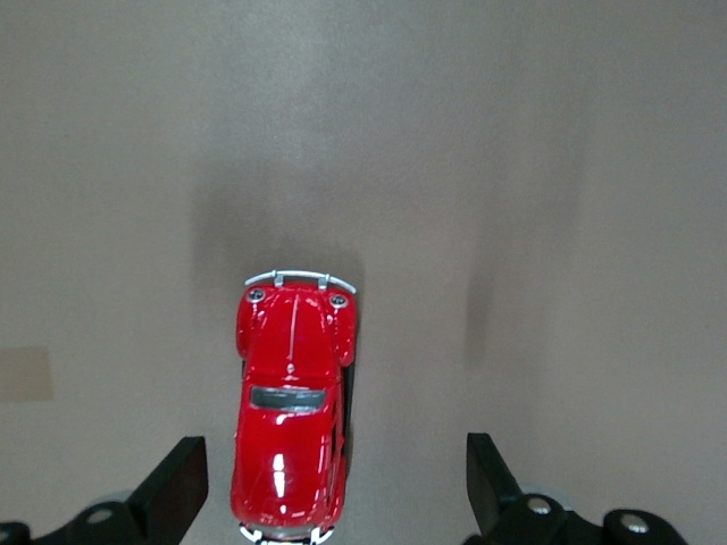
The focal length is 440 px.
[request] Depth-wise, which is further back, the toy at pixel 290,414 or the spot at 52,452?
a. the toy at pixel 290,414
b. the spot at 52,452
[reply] b
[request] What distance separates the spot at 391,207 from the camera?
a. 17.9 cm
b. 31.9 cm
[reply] a
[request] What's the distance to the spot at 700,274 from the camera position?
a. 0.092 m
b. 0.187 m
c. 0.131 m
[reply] b
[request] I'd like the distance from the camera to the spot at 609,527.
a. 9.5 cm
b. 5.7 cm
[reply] a
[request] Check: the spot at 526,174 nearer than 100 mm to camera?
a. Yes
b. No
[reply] b
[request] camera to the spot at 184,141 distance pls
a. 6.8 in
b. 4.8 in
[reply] a
